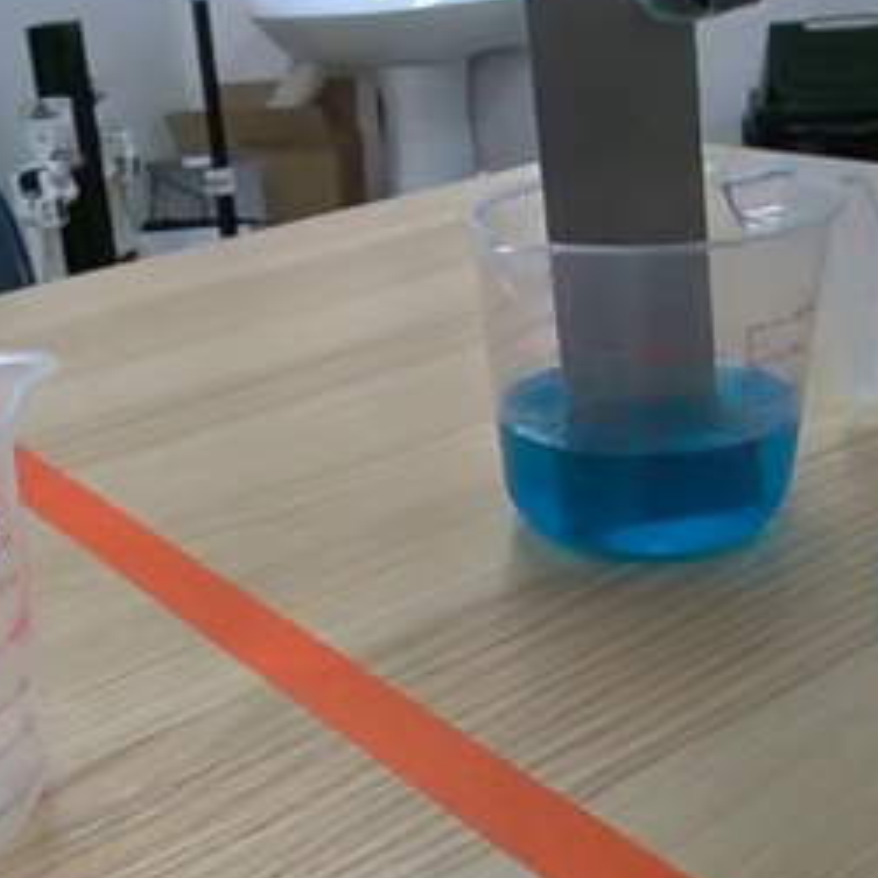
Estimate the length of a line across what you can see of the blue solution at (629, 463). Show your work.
Actual size ~ 7.3 cm
Edge pixels: (505, 463), (792, 463)
Size in pixels = 792 - 505 = 287 px
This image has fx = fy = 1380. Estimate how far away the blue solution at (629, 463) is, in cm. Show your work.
Distance = focal length * actual size / size in pixels = 1380 * 7.3 / 287 = 35.1 cm
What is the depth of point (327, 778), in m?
0.284
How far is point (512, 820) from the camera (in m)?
0.266
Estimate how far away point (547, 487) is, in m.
0.356
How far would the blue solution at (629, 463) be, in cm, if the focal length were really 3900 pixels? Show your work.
Distance = focal length * actual size / size in pixels = 3900 * 7.3 / 287 = 99.2 cm
